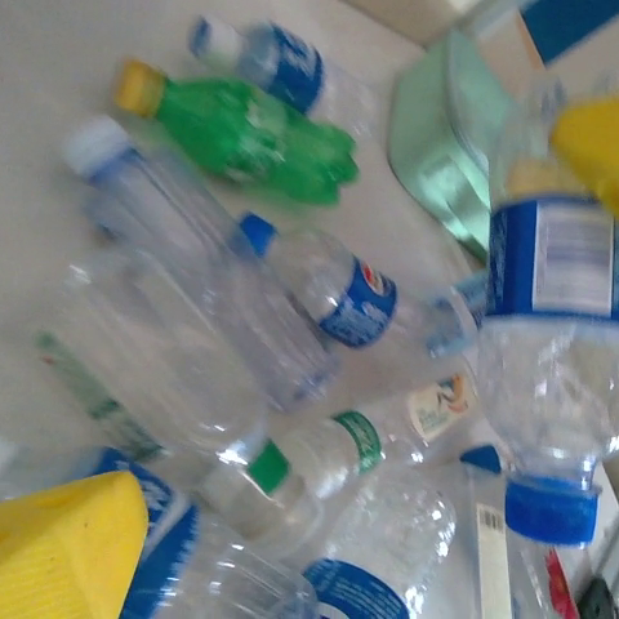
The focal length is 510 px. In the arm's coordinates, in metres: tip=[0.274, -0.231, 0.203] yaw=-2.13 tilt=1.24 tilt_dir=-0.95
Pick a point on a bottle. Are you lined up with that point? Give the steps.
Bottle: pixel (240, 134)
Going straight down, the gripper lands at: (40, 587)
Error right in the image ≈ 0.008 m
Error up in the image ≈ 0.242 m
Image right, in the arm's axes = (cos(yaw), sin(yaw)) = (cos(-2.13), sin(-2.13)) = (-0.531, -0.848)
Image up, in the arm's axes = (-sin(yaw), cos(yaw)) = (0.848, -0.531)
Move = error right · image right + error up · image up = 0.008 · (-0.531, -0.848) + 0.242 · (0.848, -0.531) = (0.201, -0.135) m
Goal = tip + move = (0.274, -0.231) + (0.201, -0.135) = (0.475, -0.366) m
Length of the move = √(0.201² + (-0.135)²) = 0.242 m
Lined up (within 0.02 m)? 0.242 ≥ 0.02, so no
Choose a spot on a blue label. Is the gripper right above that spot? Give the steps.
Blue label: pixel (564, 261)
Going straight down, the gripper lands at: (40, 587)
Error right in the image ≈ 0.058 m
Error up in the image ≈ 0.080 m
Image right, in the arm's axes = (cos(yaw), sin(yaw)) = (cos(-2.13), sin(-2.13)) = (-0.531, -0.848)
Image up, in the arm's axes = (-sin(yaw), cos(yaw)) = (0.848, -0.531)
Move = error right · image right + error up · image up = 0.058 · (-0.531, -0.848) + 0.080 · (0.848, -0.531) = (0.037, -0.092) m
Goal = tip + move = (0.274, -0.231) + (0.037, -0.092) = (0.311, -0.323) m
Length of the move = √(0.037² + (-0.092)²) = 0.099 m
Lined up (within 0.02 m)? 0.099 ≥ 0.02, so no
